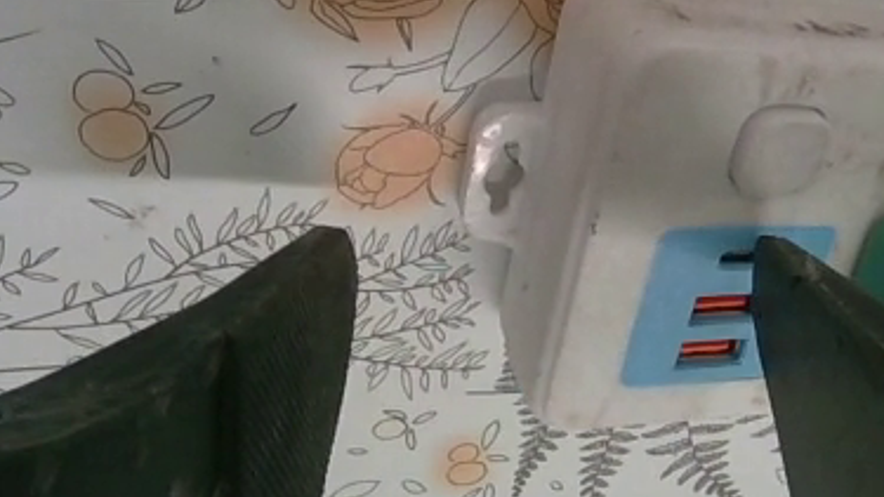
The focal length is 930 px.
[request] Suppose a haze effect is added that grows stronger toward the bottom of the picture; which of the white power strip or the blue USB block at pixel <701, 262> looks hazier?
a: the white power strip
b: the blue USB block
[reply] b: the blue USB block
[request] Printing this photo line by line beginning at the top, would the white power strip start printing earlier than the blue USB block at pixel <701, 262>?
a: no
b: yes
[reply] b: yes
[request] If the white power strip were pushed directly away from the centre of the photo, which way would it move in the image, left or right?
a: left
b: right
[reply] b: right
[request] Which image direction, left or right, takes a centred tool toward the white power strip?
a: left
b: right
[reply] b: right
